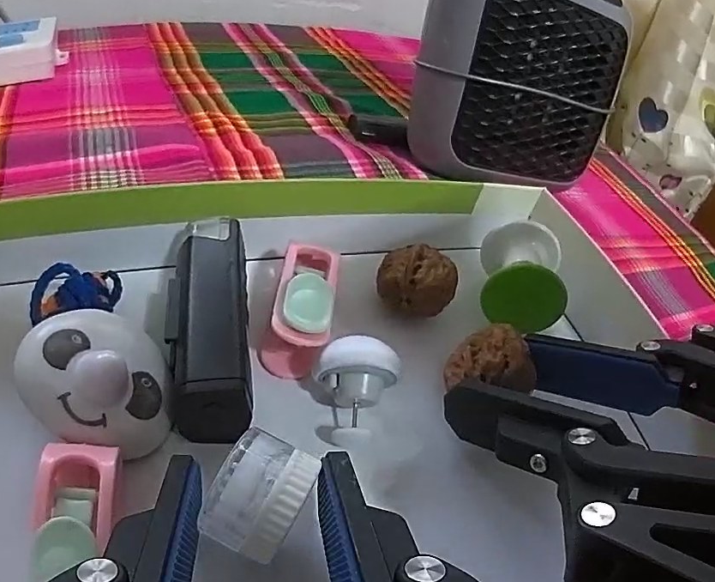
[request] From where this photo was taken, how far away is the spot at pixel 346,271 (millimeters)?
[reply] 197 mm
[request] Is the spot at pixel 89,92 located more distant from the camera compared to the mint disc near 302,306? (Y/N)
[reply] Y
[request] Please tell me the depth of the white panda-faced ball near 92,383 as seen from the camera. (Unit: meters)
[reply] 0.111 m
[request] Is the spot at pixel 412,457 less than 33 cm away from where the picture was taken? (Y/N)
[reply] Y
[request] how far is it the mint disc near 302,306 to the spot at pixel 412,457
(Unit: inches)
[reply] 2.2 in
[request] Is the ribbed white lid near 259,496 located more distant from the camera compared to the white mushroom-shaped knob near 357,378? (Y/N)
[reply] N
